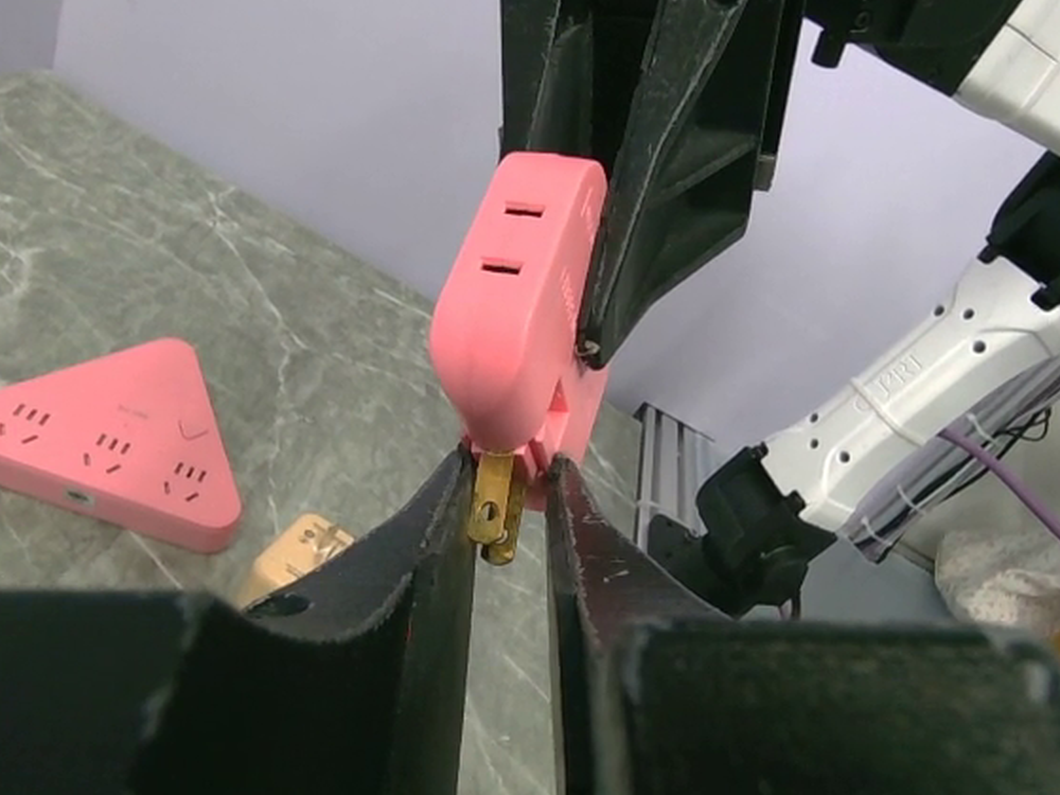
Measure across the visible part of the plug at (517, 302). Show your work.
Real size ≈ 5.7 cm
Opposite edges: (516, 154), (519, 470)
Size in the image = √((519 - 516)² + (470 - 154)²) = 316 px
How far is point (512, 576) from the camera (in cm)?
52.7
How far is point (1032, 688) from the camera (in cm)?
3.2
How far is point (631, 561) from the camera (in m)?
0.092
